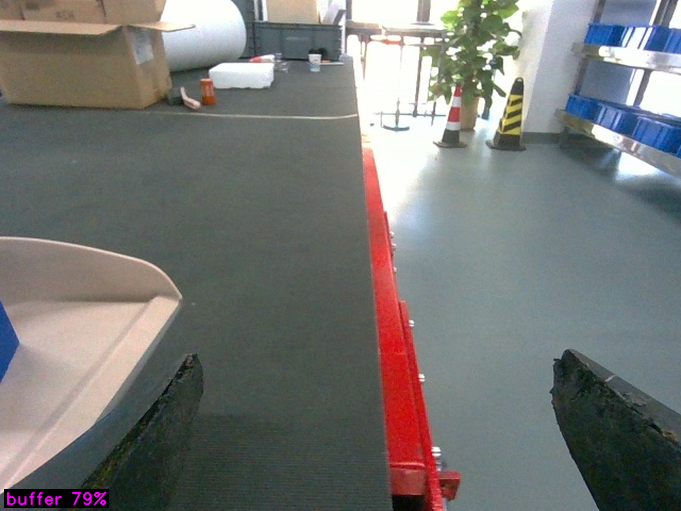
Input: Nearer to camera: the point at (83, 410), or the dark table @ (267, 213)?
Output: point at (83, 410)
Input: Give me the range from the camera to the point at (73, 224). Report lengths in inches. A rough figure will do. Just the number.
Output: 27
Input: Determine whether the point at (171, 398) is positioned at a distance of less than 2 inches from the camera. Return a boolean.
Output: false
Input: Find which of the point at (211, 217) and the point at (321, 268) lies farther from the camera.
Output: point at (211, 217)
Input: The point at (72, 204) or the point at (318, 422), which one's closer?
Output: point at (318, 422)
